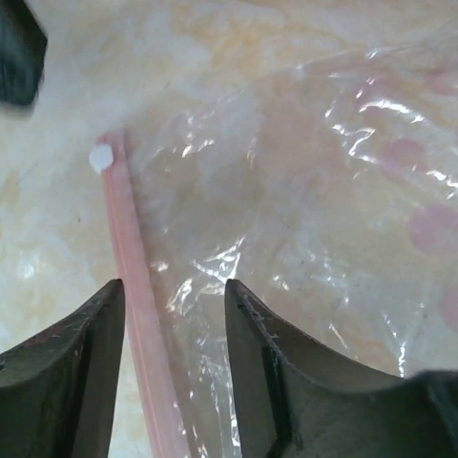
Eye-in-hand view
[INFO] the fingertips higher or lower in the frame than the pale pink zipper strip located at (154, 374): Higher.
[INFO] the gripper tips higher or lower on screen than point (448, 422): Higher.
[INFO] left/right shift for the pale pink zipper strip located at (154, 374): Left by 1.2 cm.
